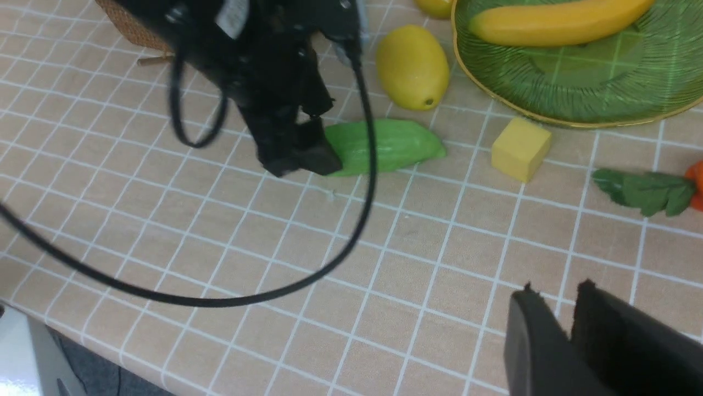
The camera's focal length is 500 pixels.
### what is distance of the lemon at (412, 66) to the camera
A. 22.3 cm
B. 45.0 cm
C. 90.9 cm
B. 45.0 cm

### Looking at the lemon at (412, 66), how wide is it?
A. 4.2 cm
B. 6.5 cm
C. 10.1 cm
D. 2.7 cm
B. 6.5 cm

